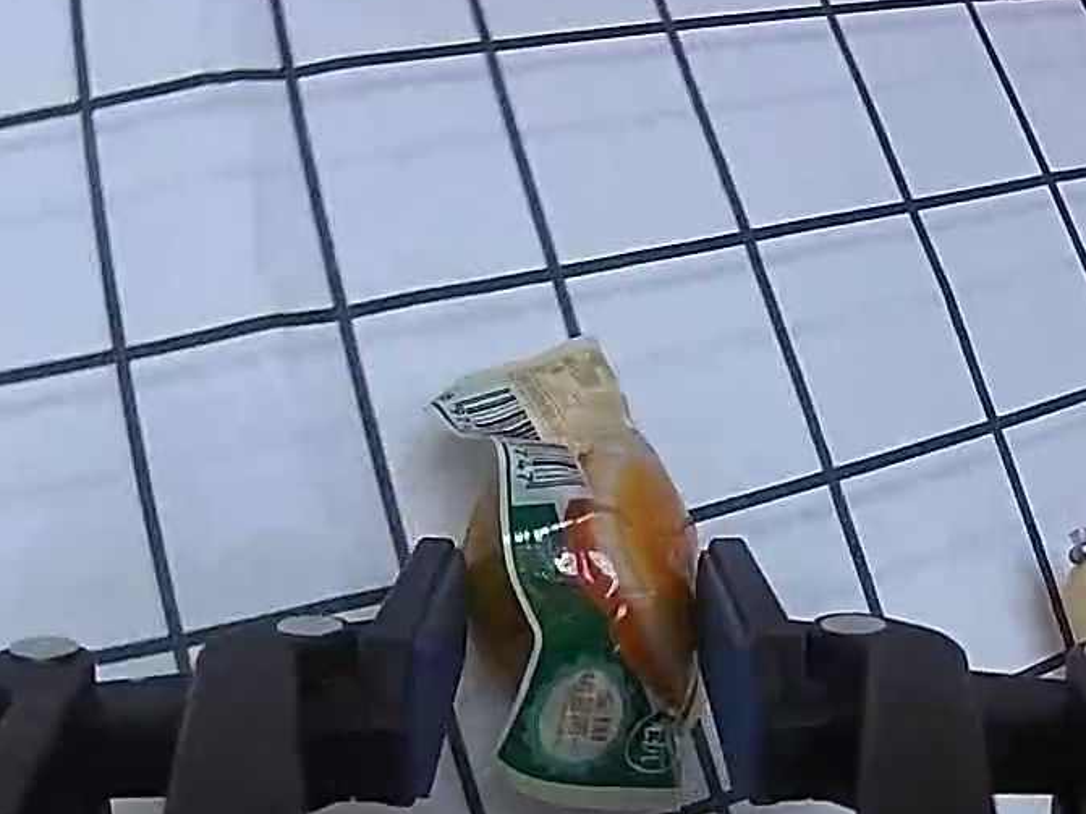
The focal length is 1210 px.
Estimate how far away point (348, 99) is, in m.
0.213
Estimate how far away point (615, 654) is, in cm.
14.3
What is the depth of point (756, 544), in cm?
20.1
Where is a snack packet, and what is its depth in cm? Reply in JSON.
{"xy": [580, 541], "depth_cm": 14.7}
